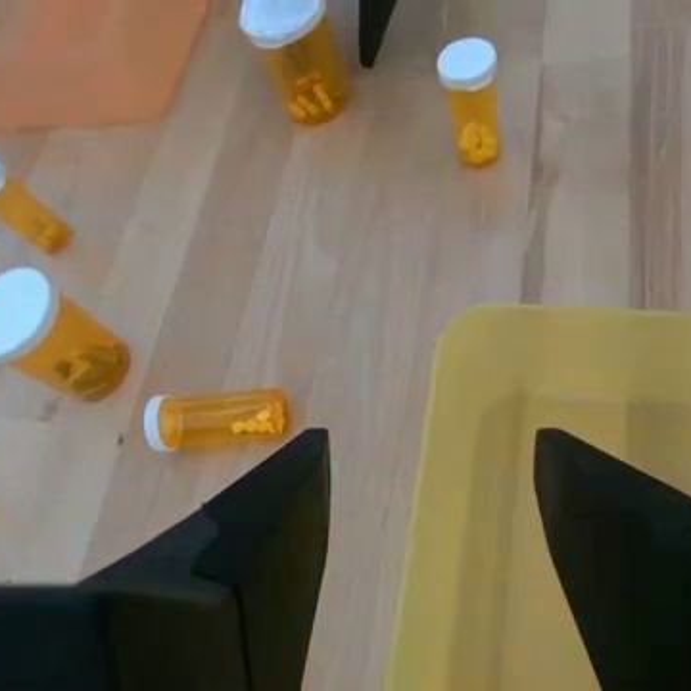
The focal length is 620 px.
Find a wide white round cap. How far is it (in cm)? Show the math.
Position in the image: (471, 56)
Endpoints: (438, 63), (496, 63)
Size in pixels = 496 − 438 = 58 px
Actual size ≈ 2.6 cm
Distance = focal length × actual size / size in pixels = 620 × 2.6 / 58 = 27.8 cm
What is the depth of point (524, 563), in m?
0.240
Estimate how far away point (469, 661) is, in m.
0.231
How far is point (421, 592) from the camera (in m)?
0.246
